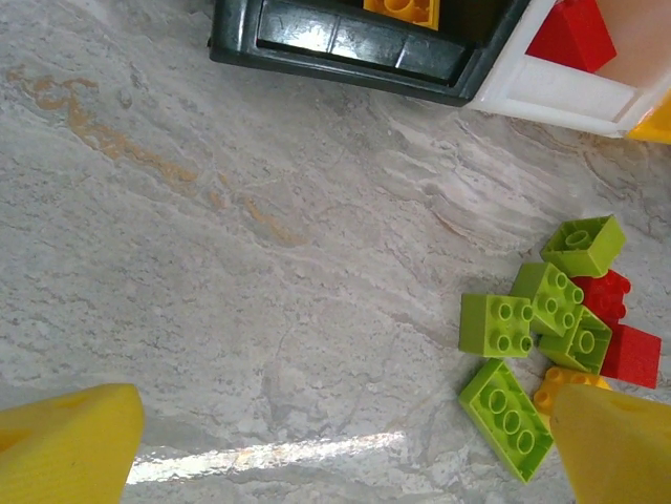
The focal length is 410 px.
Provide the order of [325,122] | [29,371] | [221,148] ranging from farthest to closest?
[325,122] > [221,148] > [29,371]

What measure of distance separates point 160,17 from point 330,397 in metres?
0.18

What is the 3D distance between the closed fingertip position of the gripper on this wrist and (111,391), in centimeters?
5.0

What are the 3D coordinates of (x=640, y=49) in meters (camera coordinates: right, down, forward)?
(0.170, -0.115, 0.230)

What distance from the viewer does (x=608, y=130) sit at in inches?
9.36

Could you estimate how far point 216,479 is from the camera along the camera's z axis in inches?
6.62

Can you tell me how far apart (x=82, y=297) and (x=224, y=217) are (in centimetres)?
6.1

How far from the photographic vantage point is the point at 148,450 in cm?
15.8

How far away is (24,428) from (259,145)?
0.14 metres

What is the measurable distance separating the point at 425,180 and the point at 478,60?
63 mm

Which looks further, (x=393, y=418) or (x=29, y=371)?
(x=393, y=418)

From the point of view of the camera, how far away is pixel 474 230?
0.760 ft

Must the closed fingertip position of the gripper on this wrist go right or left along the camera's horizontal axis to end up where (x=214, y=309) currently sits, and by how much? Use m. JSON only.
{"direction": "left", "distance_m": 0.054}

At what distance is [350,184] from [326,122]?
3.1 cm

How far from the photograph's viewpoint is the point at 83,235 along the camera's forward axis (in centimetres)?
15.2

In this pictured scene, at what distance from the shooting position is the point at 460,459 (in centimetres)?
22.1

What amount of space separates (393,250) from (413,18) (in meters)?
0.11

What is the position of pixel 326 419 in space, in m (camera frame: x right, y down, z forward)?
(-0.006, 0.077, 0.190)

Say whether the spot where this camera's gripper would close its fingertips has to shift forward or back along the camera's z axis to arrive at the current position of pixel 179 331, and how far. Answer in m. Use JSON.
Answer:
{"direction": "forward", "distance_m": 0.072}

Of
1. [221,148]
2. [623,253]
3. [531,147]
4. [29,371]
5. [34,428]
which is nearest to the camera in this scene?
[34,428]

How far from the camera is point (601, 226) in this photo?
0.24 m

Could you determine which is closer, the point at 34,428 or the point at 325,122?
the point at 34,428

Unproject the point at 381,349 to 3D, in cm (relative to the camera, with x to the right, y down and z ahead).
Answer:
(2.0, 4.8, 20.3)

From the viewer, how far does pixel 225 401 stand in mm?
171

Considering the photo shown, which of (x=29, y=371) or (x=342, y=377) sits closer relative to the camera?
(x=29, y=371)

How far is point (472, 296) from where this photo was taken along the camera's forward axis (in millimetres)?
219

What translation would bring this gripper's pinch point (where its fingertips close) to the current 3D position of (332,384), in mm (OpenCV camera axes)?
(-5, 26, 99)
